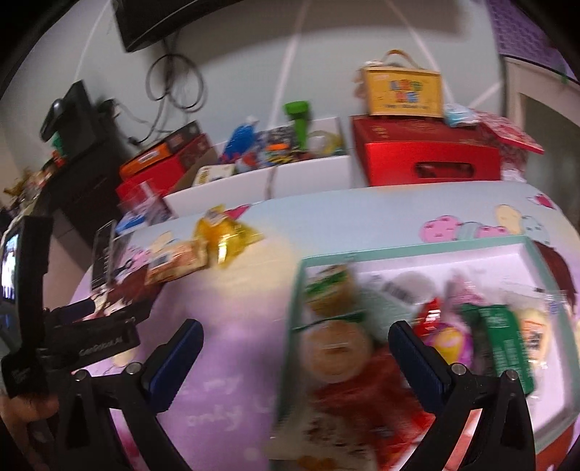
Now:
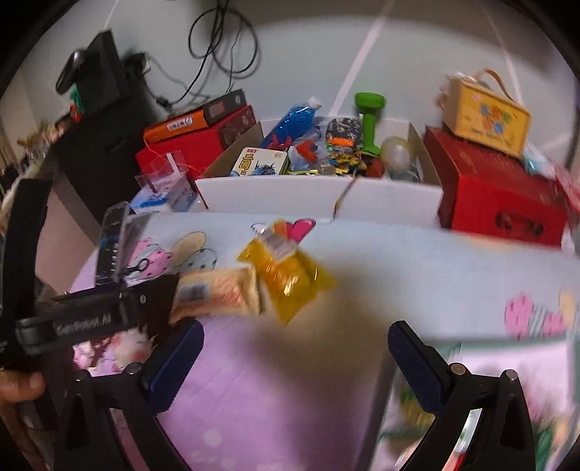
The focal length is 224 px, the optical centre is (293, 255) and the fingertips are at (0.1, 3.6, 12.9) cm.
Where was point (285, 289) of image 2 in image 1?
[219, 244]
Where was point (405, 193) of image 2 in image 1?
[317, 167]
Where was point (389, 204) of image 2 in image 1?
[308, 179]
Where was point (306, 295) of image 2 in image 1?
[239, 249]
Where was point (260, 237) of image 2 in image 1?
[203, 215]
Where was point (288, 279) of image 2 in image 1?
[221, 237]
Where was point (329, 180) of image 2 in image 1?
[257, 172]
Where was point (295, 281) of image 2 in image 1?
[227, 238]
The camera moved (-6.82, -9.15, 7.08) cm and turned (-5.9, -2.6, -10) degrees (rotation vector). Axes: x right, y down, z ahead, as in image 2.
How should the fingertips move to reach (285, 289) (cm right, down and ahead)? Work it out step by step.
Match in image 1: (219, 244)
Lens distortion: small
With the camera's turn undone = (219, 244) rotated by (5.9, 2.6, 10) degrees = (234, 209)
Parallax in y = 209 - 289 = -80 px
Pixels from centre = 209 - 255 = -46 px
Depth = (focal length * move down - pixels from centre * move ahead) / parallax = (224 * (-9.15) - (-46) * 7.08) / (-80) = (-2049.6 - (-325.68)) / (-80) = -1723.92 / (-80) = 21.5 cm
Right of the camera = (x - centre x) * depth / focal length = (285 - 293) * 21.5 / 224 = -0.8 cm
Down from the camera = (y - centre y) * depth / focal length = (289 - 255) * 21.5 / 224 = 3.3 cm
From the fingertips = (right, down, depth) - fingertips = (-0.8, 3.3, 21.5) - (0.1, 3.6, 12.9) = (-0.9, -0.3, 8.6) cm
Between the fingers? no
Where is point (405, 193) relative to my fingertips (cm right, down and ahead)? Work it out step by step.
Match in image 1: (317, 167)
Lens distortion: too large to triangulate
Depth ~ 27.2 cm
Right of the camera ~ 15.3 cm
Down from the camera ~ -8.5 cm
From the fingertips = (right, down, depth) - fingertips = (15.3, -8.5, 27.2) - (0.1, 3.6, 12.9) = (15.2, -12.1, 14.3) cm
Between the fingers? no
